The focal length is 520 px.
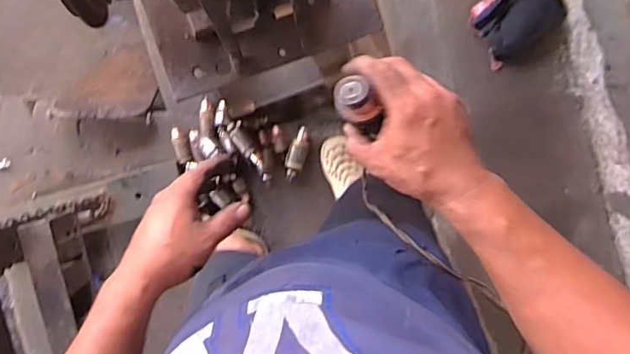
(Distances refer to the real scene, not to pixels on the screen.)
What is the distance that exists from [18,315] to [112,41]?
48.21 inches

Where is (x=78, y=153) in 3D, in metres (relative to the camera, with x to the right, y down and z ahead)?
(-0.711, -0.071, 1.481)

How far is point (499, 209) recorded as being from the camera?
466 mm

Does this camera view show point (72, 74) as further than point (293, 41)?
Yes

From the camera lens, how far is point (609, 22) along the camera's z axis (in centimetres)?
81.9

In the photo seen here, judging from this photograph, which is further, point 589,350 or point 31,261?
point 31,261

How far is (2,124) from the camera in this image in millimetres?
1448

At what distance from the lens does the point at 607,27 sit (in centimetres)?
82.8

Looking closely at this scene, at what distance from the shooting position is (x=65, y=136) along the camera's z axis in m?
1.47

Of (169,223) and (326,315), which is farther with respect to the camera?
(169,223)

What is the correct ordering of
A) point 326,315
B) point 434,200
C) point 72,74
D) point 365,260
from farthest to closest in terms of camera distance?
point 72,74 → point 365,260 → point 434,200 → point 326,315

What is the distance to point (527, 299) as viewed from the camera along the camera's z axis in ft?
1.50

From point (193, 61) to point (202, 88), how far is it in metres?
0.04

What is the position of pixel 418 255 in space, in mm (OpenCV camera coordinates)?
(117, 89, 645)

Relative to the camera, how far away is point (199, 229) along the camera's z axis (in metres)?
0.52

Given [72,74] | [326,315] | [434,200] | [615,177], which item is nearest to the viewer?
[326,315]

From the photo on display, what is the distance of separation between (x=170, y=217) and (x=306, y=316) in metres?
0.19

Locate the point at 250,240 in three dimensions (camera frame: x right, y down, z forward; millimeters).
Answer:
(-183, 167, 1426)

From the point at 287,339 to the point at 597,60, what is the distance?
0.76 metres

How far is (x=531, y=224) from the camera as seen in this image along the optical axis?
1.519ft

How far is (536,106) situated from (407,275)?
0.55 meters

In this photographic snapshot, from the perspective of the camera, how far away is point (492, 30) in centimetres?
94.7

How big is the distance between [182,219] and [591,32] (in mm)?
734
